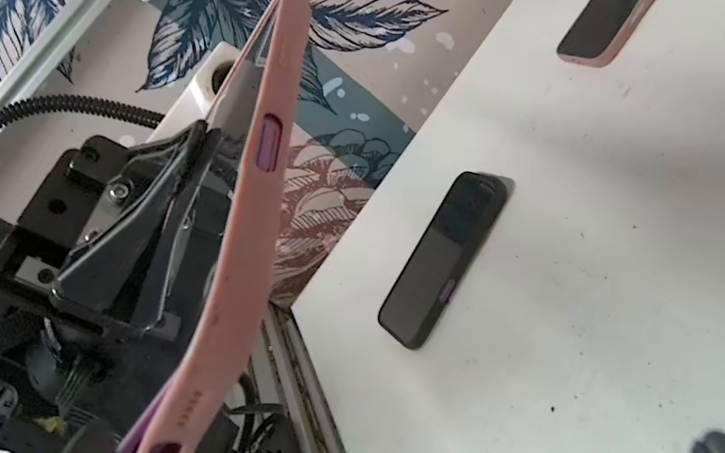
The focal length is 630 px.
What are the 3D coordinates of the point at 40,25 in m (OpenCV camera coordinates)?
(-0.339, -0.202, 0.669)

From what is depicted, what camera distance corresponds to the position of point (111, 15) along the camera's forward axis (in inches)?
26.91

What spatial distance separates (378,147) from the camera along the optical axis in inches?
31.82

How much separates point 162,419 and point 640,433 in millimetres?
281

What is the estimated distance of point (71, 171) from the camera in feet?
0.906

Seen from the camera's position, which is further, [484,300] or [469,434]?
[484,300]

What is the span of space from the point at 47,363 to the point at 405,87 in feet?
1.838

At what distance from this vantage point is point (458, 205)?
563mm

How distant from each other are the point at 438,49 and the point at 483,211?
1.085 ft

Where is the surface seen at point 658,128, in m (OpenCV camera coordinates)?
(0.209, -0.065, 0.430)

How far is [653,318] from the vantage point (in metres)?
0.364

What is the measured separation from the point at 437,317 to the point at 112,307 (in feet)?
1.022

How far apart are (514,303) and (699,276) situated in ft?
0.450

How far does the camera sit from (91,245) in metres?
0.244

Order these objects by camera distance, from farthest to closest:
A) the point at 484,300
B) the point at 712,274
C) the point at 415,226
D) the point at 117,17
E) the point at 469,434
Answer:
the point at 117,17, the point at 415,226, the point at 484,300, the point at 469,434, the point at 712,274

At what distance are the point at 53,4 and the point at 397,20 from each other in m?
0.386

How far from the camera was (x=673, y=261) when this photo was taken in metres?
0.369

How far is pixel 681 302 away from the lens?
355 millimetres

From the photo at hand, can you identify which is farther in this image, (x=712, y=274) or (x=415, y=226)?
(x=415, y=226)

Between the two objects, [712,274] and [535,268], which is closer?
[712,274]

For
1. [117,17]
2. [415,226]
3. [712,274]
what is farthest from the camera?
[117,17]

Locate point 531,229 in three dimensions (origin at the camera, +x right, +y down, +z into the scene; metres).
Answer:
(0.131, 0.000, 0.487)

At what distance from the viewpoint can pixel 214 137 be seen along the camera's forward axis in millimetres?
230
